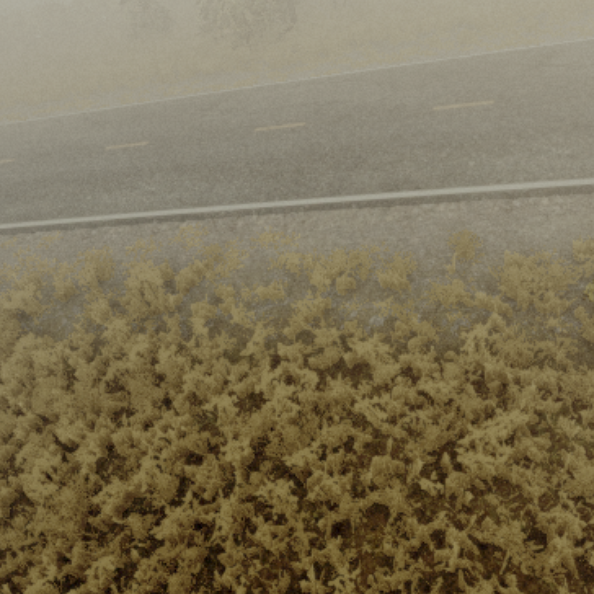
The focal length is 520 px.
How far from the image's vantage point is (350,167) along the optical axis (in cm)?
1218

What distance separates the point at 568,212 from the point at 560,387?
3.88 meters

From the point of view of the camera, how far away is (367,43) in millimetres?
18594

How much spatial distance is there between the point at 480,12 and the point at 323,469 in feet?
58.9

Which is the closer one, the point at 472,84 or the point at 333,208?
the point at 333,208

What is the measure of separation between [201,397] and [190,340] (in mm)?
1384

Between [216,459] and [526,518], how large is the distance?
4.24m

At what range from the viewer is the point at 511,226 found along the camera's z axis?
9805 millimetres

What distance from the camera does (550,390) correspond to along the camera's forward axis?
7496 mm

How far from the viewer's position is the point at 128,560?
23.8ft

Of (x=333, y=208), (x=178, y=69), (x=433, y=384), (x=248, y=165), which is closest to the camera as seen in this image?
(x=433, y=384)

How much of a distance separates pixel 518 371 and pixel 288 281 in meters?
4.49

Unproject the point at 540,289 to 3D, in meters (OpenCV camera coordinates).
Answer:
(3.97, -0.15, 8.44)

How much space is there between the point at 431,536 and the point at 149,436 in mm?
4214

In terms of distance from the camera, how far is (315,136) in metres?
13.6

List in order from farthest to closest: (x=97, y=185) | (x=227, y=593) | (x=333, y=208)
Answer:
(x=97, y=185), (x=333, y=208), (x=227, y=593)

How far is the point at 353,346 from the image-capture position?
816 centimetres

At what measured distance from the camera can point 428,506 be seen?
6.81m

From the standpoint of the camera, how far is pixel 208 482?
7.58 metres

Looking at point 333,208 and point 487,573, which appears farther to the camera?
point 333,208

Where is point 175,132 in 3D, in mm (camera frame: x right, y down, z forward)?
(-3745, -5099, 15786)

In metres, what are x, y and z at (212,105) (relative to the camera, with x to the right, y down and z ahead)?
(-2.78, -6.40, 16.88)

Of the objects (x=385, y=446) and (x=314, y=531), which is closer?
(x=314, y=531)
